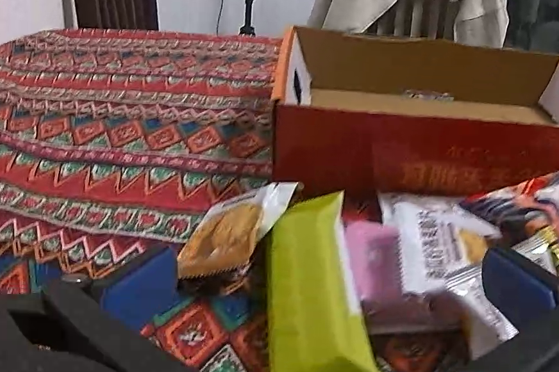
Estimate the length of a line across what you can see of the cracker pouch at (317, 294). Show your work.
Real span ≈ 4.1 cm
Opposite edges: (267, 305), (354, 286)
Span in the image = sqrt((354 - 267)^2 + (305 - 286)^2) = 89 px
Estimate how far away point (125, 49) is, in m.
0.617
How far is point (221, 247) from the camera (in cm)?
24.4
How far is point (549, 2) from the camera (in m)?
2.255
